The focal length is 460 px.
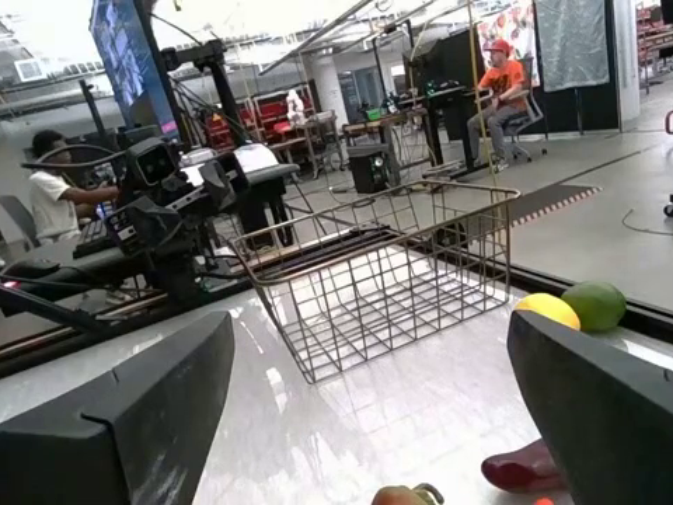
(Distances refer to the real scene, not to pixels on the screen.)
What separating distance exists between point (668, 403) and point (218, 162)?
59.0cm

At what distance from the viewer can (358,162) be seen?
463.1cm

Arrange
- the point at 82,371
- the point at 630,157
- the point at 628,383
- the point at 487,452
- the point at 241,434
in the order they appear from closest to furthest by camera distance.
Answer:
the point at 628,383
the point at 487,452
the point at 241,434
the point at 82,371
the point at 630,157

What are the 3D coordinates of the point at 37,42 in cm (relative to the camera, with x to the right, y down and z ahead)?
(-280.0, -196.0, 416.2)

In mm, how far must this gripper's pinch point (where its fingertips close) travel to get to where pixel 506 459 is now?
236

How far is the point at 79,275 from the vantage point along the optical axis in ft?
2.807

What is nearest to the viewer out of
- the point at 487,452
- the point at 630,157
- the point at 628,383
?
the point at 628,383

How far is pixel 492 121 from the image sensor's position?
176.20 inches

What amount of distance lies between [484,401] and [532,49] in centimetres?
516.6

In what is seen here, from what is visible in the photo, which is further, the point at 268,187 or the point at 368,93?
the point at 368,93

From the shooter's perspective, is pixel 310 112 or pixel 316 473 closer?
pixel 316 473

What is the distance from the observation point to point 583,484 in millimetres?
80

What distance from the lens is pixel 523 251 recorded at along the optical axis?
2897mm

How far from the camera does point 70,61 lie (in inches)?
169.43

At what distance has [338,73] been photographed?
16.861 feet

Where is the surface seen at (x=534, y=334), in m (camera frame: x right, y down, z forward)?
(0.041, 0.017, 0.094)

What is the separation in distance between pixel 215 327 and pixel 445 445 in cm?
30.7

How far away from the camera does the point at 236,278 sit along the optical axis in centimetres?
82.6

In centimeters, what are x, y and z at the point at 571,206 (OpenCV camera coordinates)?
(179.2, -34.8, 348.4)

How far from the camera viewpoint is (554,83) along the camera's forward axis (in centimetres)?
469.1

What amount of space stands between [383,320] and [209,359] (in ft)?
1.623

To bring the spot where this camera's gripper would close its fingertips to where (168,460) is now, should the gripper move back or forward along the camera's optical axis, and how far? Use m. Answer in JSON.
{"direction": "back", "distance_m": 0.036}

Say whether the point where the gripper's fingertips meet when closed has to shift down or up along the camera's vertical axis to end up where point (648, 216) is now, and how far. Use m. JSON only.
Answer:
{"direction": "up", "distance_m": 0.250}

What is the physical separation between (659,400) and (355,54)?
5540mm

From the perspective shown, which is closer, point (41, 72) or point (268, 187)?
point (268, 187)

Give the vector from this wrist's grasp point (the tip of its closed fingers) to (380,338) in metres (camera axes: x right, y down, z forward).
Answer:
(0.042, 0.081, 0.420)

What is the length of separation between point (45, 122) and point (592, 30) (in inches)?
212.37
